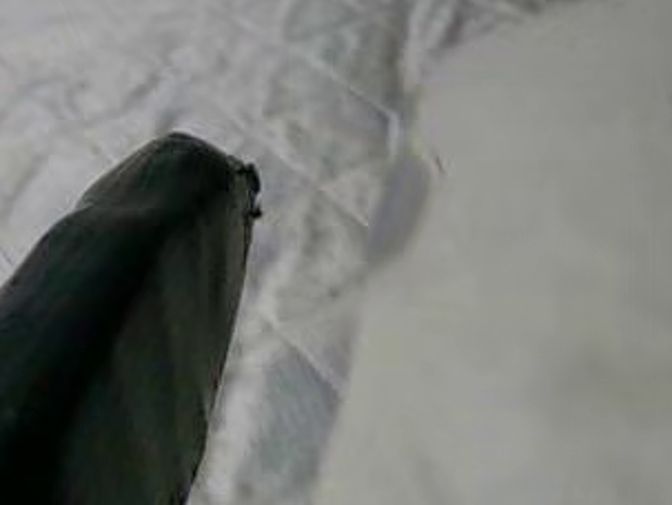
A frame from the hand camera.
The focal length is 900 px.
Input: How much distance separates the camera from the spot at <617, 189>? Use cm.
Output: 34.1
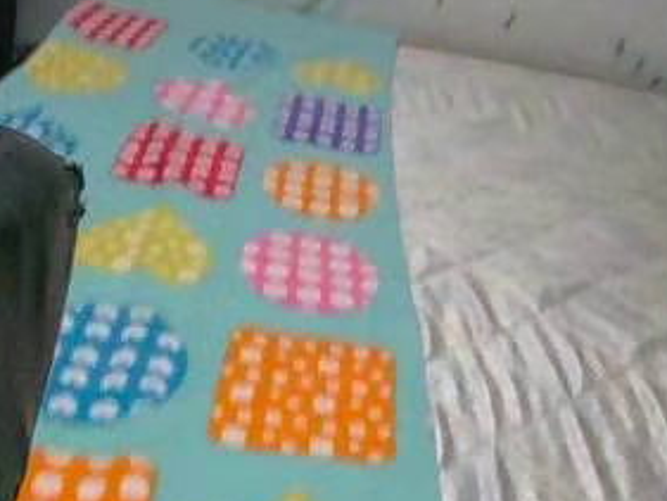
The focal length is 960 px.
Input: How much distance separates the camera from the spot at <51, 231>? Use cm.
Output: 9.2
